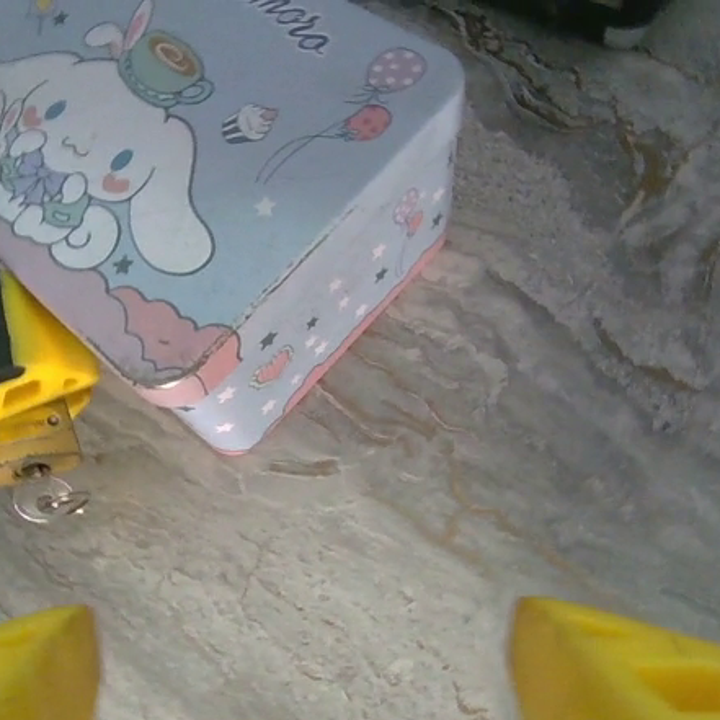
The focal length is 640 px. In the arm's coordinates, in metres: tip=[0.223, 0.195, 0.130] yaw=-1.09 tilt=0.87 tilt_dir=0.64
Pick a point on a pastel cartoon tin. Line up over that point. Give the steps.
Pastel cartoon tin: at (262, 213)
Spot straight below the gripper: (378, 651)
Offset right in the image ≈ -0.016 m
Offset up in the image ≈ 0.109 m
Image right, in the arm's axes = (cos(yaw), sin(yaw)) = (cos(-1.09), sin(-1.09)) = (0.462, -0.887)
Image up, in the arm's axes = (-sin(yaw), cos(yaw)) = (0.887, 0.462)
Move = offset right * image right + offset up * image up = -0.016 * (0.462, -0.887) + 0.109 * (0.887, 0.462) = (0.089, 0.065) m
Goal = tip + move = (0.223, 0.195) + (0.089, 0.065) = (0.312, 0.260) m
Distance to move = sqrt(0.089^2 + 0.065^2) = 0.110 m
Lined up before the move (within 0.02 m)? 0.110 >= 0.02, so no
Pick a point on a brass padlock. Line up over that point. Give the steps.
Brass padlock: at (20, 444)
Spot straight below the gripper: (378, 651)
Offset right in the image ≈ -0.094 m
Offset up in the image ≈ 0.057 m
Image right, in the arm's axes = (cos(yaw), sin(yaw)) = (cos(-1.09), sin(-1.09)) = (0.462, -0.887)
Image up, in the arm's axes = (-sin(yaw), cos(yaw)) = (0.887, 0.462)
Move = offset right * image right + offset up * image up = -0.094 * (0.462, -0.887) + 0.057 * (0.887, 0.462) = (0.007, 0.110) m
Goal = tip + move = (0.223, 0.195) + (0.007, 0.110) = (0.230, 0.305) m
Distance to move = sqrt(0.007^2 + 0.110^2) = 0.110 m
Lined up before the move (within 0.02 m)? 0.110 >= 0.02, so no
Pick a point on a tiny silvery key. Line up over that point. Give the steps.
Tiny silvery key: at (48, 497)
Spot straight below the gripper: (378, 651)
Offset right in the image ≈ -0.118 m
Offset up in the image ≈ 0.056 m
Image right, in the arm's axes = (cos(yaw), sin(yaw)) = (cos(-1.09), sin(-1.09)) = (0.462, -0.887)
Image up, in the arm's axes = (-sin(yaw), cos(yaw)) = (0.887, 0.462)
Move = offset right * image right + offset up * image up = -0.118 * (0.462, -0.887) + 0.056 * (0.887, 0.462) = (-0.005, 0.131) m
Goal = tip + move = (0.223, 0.195) + (-0.005, 0.131) = (0.218, 0.326) m
Distance to move = sqrt((-0.005)^2 + 0.131^2) = 0.131 m
Lined up before the move (within 0.02 m)? 0.131 >= 0.02, so no
